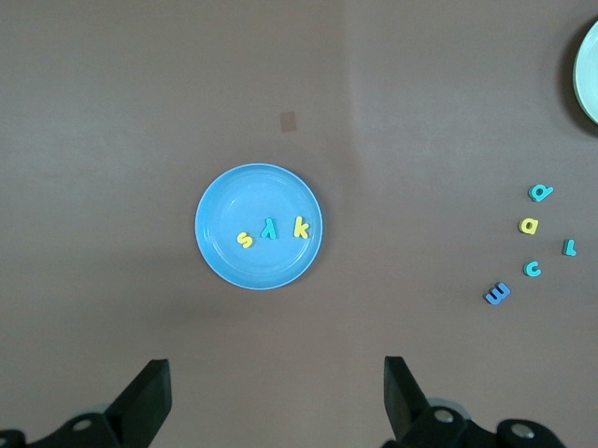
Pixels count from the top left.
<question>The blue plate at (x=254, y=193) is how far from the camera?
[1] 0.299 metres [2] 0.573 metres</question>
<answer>2</answer>
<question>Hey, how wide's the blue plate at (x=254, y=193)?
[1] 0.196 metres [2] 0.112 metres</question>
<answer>1</answer>
